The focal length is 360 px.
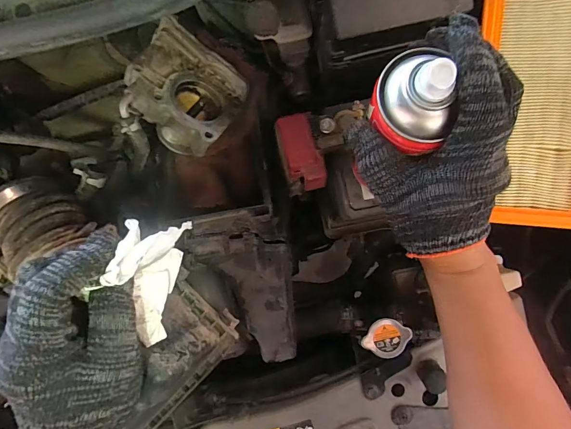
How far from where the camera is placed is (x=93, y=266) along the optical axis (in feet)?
0.79

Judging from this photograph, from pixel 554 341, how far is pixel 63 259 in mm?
577

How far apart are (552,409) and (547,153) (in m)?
0.22

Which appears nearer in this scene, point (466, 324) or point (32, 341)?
point (32, 341)

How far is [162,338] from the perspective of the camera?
0.30 m

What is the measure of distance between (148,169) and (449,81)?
33.1 centimetres

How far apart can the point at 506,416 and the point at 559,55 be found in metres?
0.32

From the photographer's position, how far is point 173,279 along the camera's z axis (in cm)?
30.8

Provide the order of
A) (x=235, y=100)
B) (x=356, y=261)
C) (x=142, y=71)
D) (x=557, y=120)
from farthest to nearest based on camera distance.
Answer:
(x=356, y=261) > (x=235, y=100) > (x=142, y=71) > (x=557, y=120)

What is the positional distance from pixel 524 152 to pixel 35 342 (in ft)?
1.36

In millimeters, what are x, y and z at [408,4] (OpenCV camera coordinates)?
(116, -196, 336)

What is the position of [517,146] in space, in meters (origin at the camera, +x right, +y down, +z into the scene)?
(0.227, -0.066, 0.340)

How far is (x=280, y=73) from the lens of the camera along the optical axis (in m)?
0.49

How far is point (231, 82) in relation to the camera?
430mm

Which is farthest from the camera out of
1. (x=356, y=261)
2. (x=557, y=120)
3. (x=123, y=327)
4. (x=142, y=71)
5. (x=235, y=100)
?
(x=356, y=261)

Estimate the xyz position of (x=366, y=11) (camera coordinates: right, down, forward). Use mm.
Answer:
(77, -190, 339)

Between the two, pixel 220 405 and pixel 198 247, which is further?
pixel 220 405

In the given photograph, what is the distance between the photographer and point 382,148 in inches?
9.47

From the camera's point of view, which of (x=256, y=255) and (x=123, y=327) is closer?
(x=123, y=327)

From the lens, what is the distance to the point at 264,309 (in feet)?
1.32

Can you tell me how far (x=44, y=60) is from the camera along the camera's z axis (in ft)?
2.18

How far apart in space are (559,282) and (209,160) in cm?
49.1

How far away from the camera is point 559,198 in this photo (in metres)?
0.33
